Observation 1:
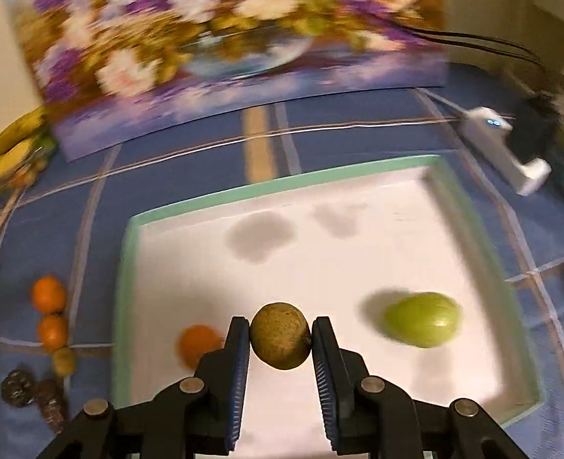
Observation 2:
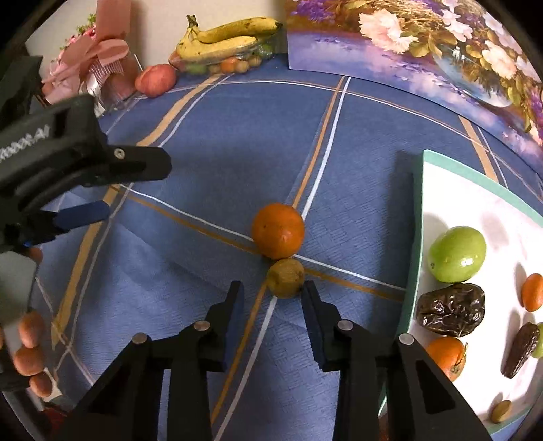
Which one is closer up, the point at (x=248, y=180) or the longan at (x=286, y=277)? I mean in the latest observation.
The longan at (x=286, y=277), it seems.
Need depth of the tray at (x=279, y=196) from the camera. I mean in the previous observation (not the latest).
That's 27.9cm.
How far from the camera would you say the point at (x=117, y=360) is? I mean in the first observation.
About 19.6cm.
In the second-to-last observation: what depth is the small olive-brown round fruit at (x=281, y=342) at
11.0cm.
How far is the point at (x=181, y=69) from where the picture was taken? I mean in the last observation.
The point at (x=181, y=69) sits about 28.9cm away.
